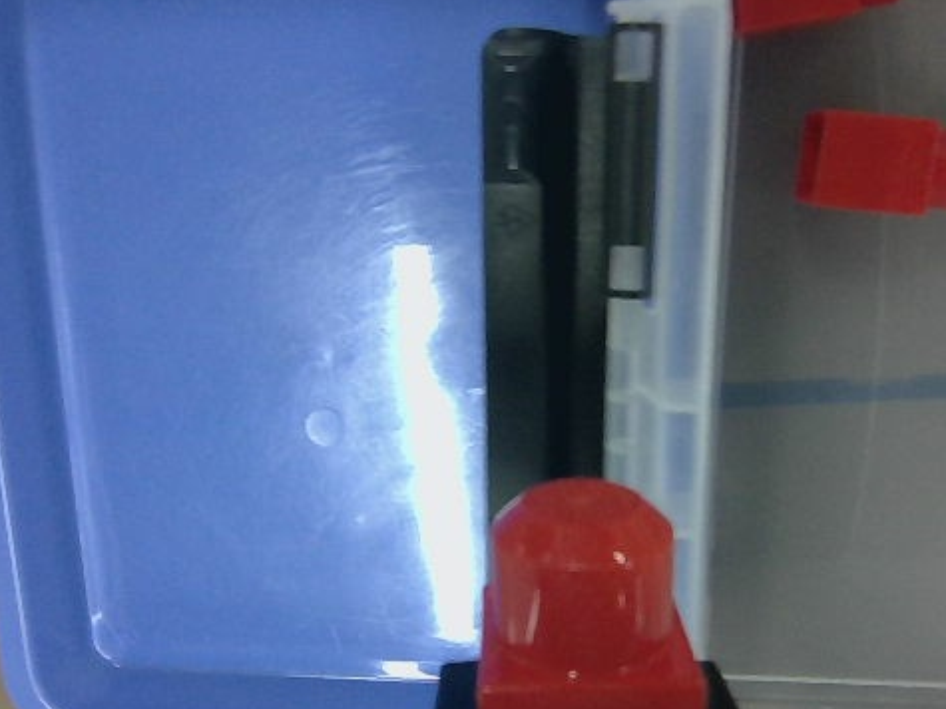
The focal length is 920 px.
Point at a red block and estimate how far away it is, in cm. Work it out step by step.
Location: (582, 640)
Opposite edges: (478, 669), (702, 669)
Size in pixels = 702 - 478 = 224 px
Actual size ≈ 3.1 cm
Depth = focal length * actual size / size in pixels = 920 * 3.1 / 224 = 12.7 cm
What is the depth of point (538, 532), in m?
0.13
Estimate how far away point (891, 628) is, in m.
0.38
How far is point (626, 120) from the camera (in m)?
0.18
